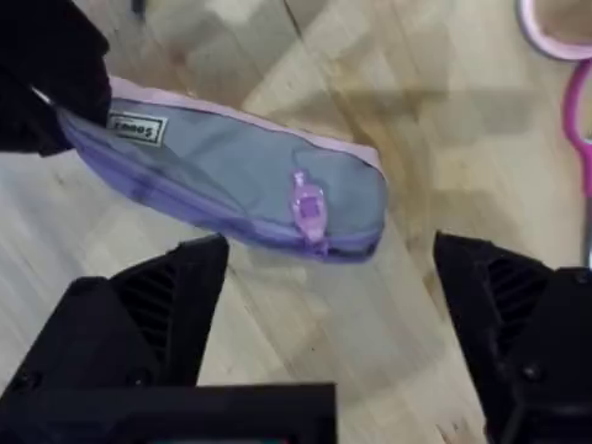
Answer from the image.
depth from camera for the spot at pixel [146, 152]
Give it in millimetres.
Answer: 254 millimetres
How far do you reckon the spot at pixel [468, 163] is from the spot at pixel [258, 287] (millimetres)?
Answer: 191 millimetres
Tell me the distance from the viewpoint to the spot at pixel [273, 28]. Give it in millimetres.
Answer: 314 millimetres
